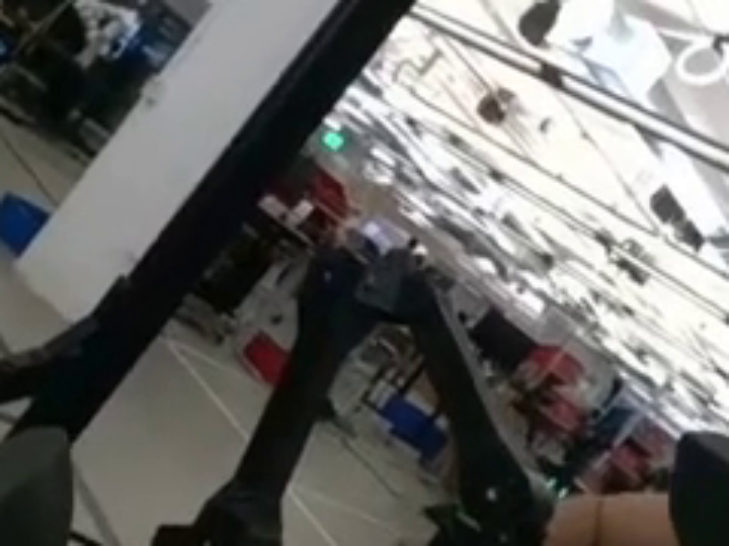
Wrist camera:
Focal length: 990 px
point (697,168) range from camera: 5.14 m
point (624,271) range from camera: 5.25 m
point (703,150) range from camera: 4.88 m
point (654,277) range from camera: 5.21 m
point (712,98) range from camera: 5.02 m
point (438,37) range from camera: 5.37 m
